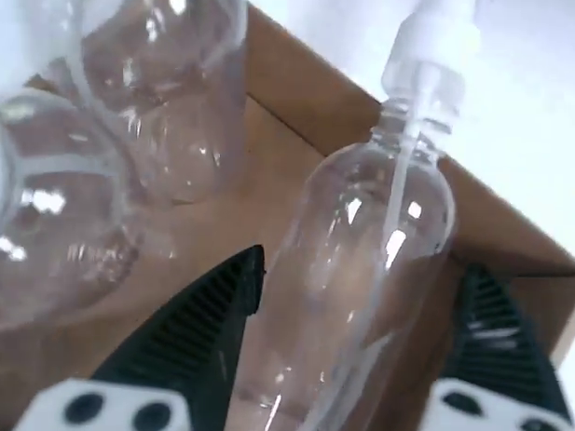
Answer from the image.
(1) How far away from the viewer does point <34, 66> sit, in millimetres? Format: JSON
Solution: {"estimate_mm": 179}
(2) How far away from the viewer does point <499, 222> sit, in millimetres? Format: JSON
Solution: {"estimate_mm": 132}
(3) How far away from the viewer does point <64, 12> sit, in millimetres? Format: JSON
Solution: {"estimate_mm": 185}
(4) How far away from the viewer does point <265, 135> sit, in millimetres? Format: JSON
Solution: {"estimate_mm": 186}
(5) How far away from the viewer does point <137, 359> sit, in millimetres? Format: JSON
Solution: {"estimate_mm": 88}
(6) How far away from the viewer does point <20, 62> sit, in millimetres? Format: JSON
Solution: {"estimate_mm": 179}
